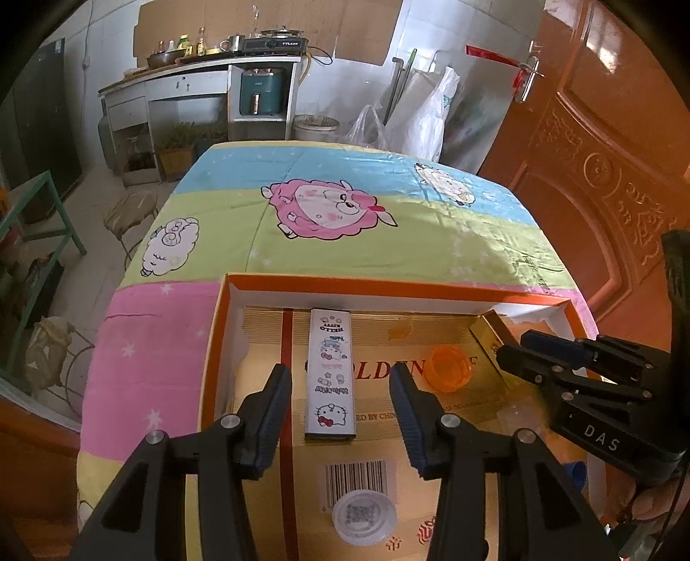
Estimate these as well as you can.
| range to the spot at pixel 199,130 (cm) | 119.0 |
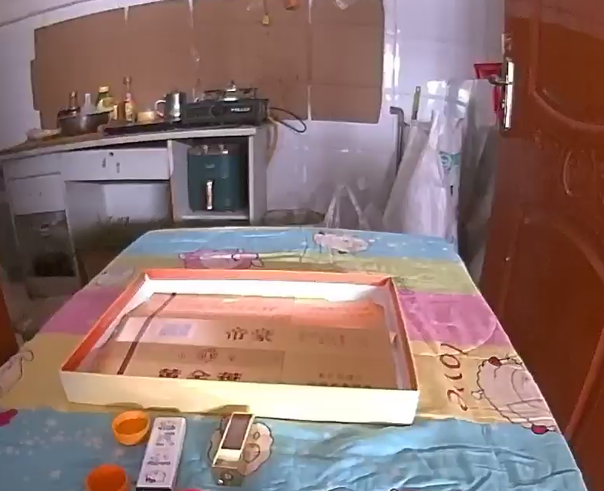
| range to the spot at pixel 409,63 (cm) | 216.2 |
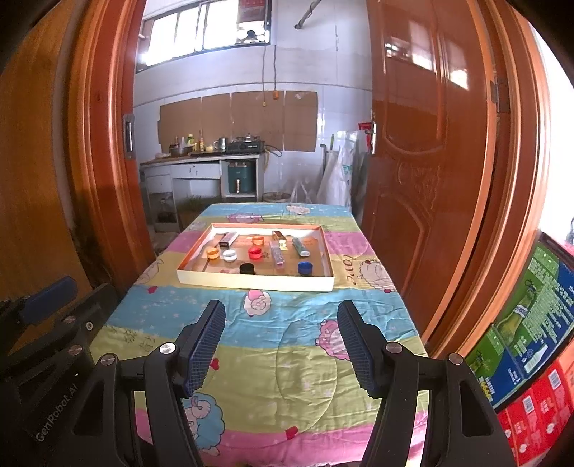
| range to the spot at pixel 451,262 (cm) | 50.5 |
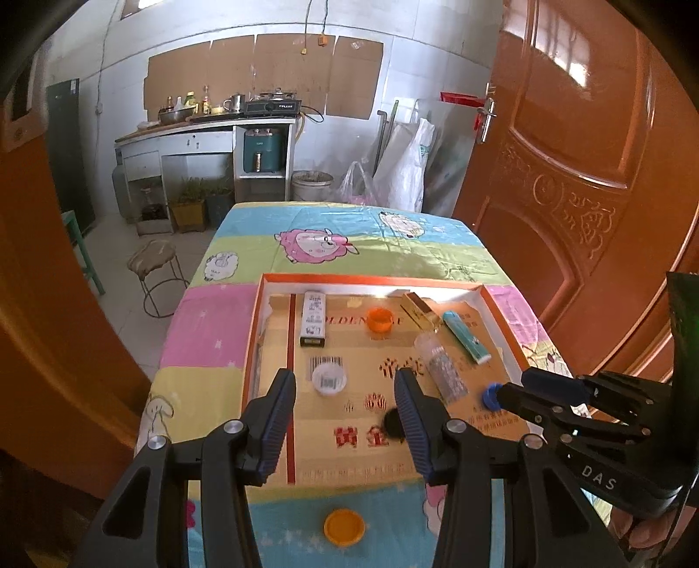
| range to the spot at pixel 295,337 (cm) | 27.4 |
